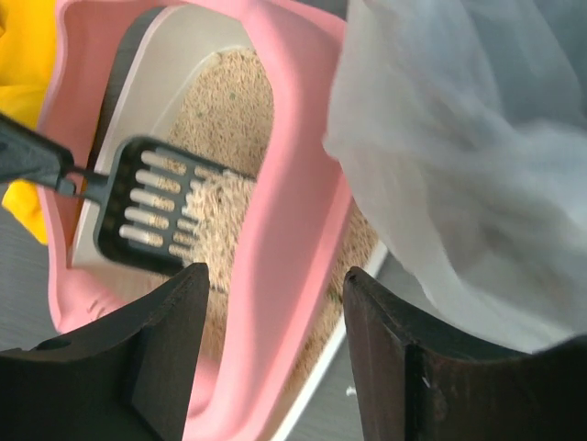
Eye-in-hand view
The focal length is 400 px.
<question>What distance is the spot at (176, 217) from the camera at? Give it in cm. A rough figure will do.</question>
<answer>30 cm</answer>
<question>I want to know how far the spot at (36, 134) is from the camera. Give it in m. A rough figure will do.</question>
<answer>0.27 m</answer>
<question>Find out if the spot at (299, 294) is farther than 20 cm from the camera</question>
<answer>yep</answer>
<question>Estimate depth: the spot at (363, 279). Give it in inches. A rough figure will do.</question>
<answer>5 in</answer>
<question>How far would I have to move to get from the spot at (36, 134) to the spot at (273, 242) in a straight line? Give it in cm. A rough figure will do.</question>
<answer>19 cm</answer>
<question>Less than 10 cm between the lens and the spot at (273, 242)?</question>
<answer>nope</answer>
